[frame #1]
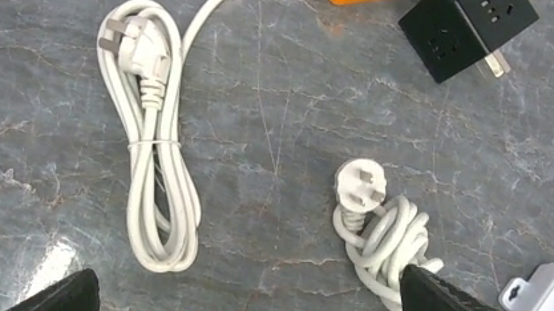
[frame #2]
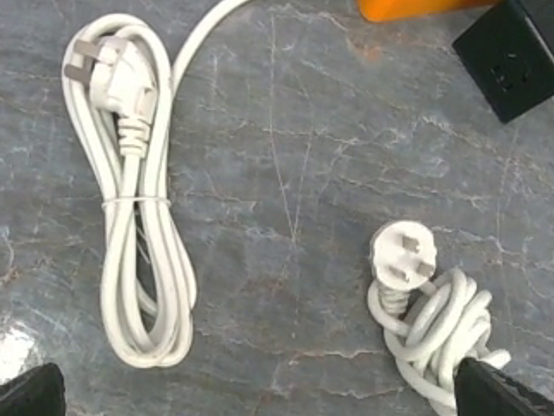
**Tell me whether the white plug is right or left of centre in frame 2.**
right

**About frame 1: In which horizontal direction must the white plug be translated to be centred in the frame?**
left

